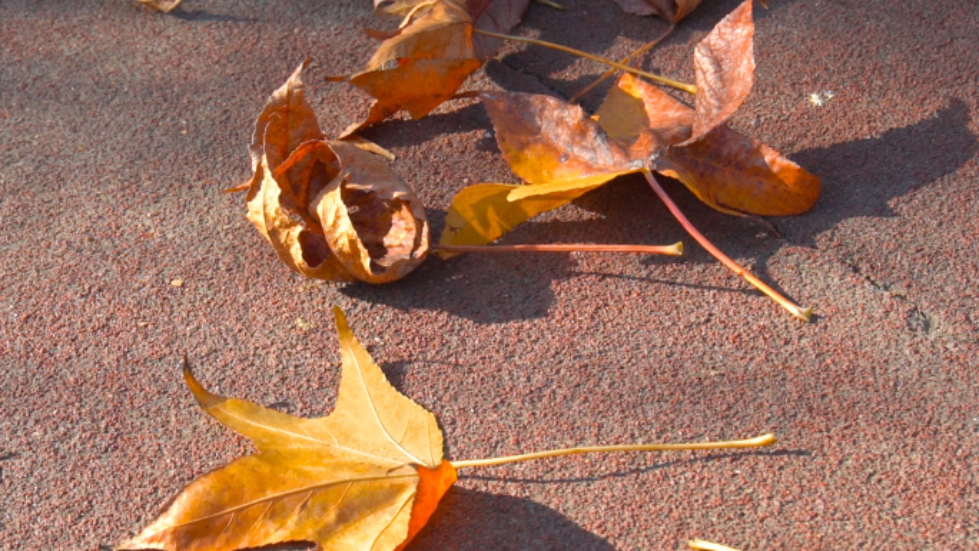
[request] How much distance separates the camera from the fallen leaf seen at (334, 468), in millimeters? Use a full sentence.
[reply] In this image, the depth of the fallen leaf seen at (334, 468) is roughly 406mm.
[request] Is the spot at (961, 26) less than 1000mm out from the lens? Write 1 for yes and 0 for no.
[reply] 1
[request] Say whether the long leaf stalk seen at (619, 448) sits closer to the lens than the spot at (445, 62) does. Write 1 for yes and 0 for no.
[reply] 1
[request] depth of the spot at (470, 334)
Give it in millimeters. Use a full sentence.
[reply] Seen from the camera, the spot at (470, 334) lies at a depth of 466mm.
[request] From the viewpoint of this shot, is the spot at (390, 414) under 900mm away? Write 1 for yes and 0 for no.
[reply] 1
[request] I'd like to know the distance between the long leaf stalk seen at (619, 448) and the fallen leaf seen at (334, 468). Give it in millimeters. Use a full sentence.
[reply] As the crow flies, the long leaf stalk seen at (619, 448) to the fallen leaf seen at (334, 468) is 80mm.
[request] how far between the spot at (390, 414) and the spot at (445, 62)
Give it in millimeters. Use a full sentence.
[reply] The distance of the spot at (390, 414) from the spot at (445, 62) is about 148mm.
